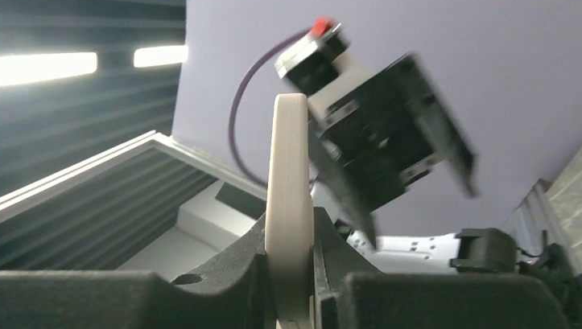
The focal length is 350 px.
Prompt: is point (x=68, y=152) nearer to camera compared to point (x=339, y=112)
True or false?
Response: false

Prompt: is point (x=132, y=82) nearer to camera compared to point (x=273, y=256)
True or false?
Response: false

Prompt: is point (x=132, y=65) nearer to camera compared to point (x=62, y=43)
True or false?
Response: false

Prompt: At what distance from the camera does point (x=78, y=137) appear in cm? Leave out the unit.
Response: 232

